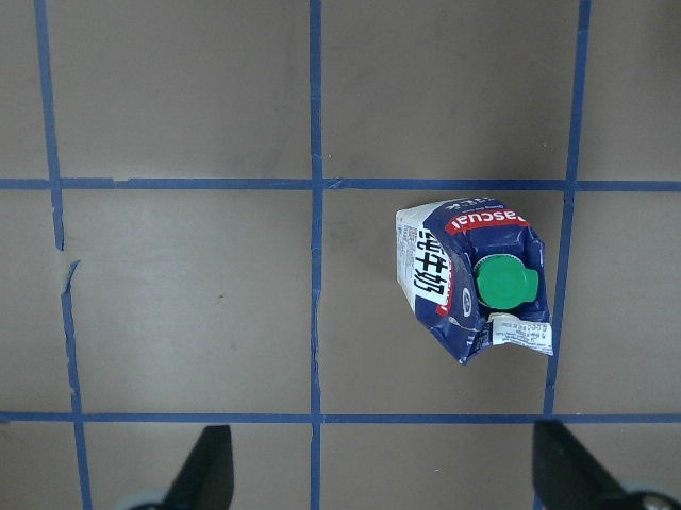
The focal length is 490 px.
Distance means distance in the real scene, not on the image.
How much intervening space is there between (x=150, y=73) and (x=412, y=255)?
0.28 meters

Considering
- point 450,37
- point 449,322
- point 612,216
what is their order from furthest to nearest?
point 612,216, point 450,37, point 449,322

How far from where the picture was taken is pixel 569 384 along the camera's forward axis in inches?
19.77

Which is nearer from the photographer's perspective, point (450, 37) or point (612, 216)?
point (450, 37)

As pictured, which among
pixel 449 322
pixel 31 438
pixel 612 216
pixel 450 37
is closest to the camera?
pixel 449 322

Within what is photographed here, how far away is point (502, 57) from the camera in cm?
44.0

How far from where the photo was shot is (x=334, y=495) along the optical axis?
52.5cm

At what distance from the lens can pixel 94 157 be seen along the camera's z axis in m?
0.46

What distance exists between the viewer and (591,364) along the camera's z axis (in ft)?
1.64

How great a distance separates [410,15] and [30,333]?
0.47 metres

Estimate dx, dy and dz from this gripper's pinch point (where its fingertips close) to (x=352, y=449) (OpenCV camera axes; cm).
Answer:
(-0.5, 14.8, 35.5)

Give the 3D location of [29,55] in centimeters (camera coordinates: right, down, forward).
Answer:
(-28.4, -17.6, 43.7)

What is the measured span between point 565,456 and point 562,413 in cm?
43.6

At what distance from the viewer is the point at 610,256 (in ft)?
1.56

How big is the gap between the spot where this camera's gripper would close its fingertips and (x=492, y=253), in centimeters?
16.6

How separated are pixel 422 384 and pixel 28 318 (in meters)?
0.40

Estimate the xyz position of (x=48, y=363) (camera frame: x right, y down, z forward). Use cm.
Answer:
(-30.1, 11.3, 49.4)

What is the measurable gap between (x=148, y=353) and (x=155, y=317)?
1.55 inches

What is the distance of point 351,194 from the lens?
463mm

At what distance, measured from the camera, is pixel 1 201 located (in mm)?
462

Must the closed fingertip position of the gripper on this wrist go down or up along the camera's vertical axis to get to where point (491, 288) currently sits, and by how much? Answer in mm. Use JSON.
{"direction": "up", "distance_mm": 39}

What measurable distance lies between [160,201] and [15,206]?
138mm

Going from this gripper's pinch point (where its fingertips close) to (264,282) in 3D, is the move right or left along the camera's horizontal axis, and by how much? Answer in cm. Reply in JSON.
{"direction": "left", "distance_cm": 9.1}

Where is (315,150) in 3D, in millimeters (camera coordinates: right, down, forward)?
(-29, -94, 455)

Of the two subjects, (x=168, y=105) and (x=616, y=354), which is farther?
(x=616, y=354)

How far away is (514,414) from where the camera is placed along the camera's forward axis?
508 mm

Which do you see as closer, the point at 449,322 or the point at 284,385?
the point at 449,322
